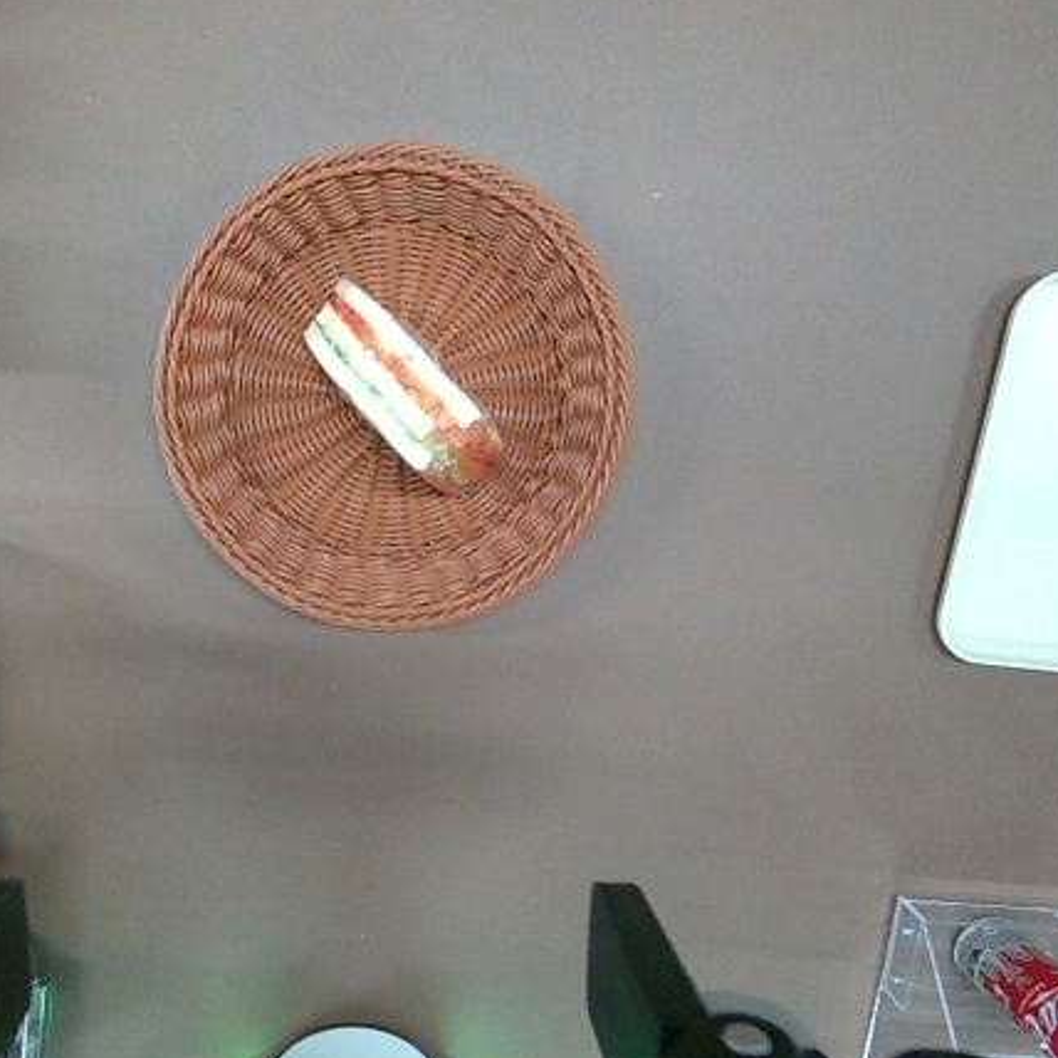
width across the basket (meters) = 0.294
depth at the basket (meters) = 0.639
